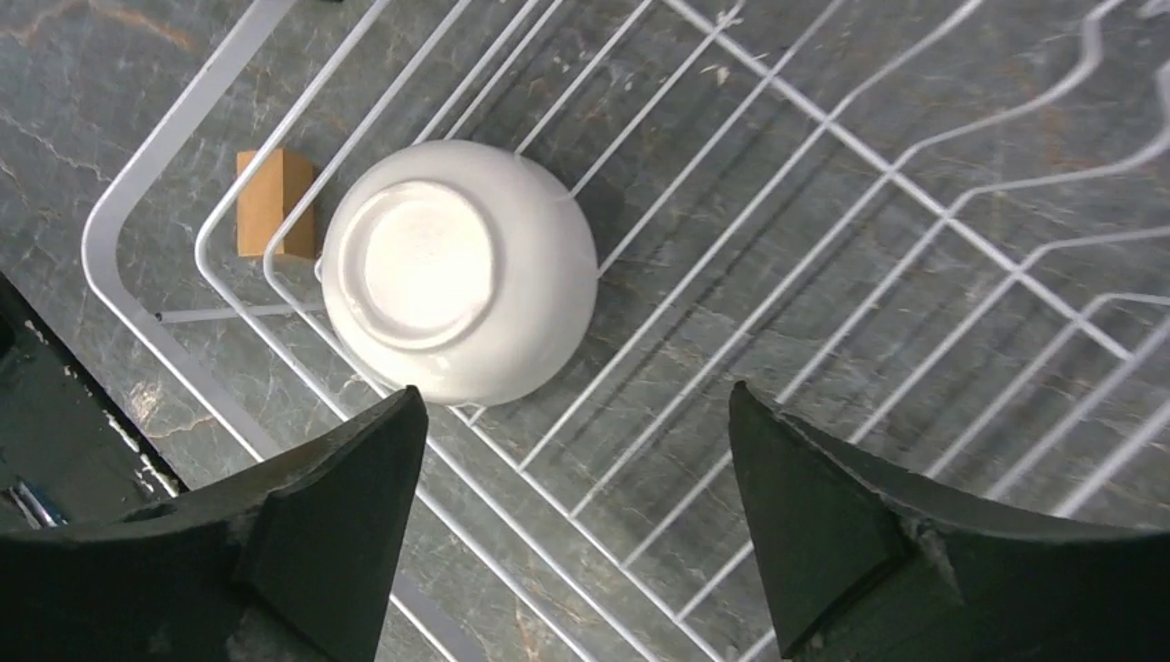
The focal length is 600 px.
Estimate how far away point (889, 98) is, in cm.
25.6
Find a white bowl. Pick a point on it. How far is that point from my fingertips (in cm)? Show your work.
Where the fingertips would meet: at (575, 400), depth ~ 15.0 cm
White bowl: at (461, 254), depth ~ 20.5 cm
Forward = object depth - fingertip depth = 20.5 - 15.0 = 5.5 cm
Right of the fingertips ~ -4.0 cm
Down from the fingertips ~ -4.4 cm
Straight-line distance = sqrt(forward**2 + right**2 + down**2) = sqrt(5.5**2 + (-4.0)**2 + (-4.4)**2) = 8.1 cm
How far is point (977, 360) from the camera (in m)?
0.25
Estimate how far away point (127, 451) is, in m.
0.31
